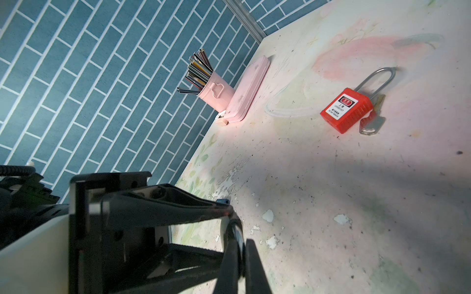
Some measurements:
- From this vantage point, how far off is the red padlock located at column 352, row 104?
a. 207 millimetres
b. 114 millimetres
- a. 207 millimetres
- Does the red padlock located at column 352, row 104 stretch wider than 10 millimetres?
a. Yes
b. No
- a. Yes
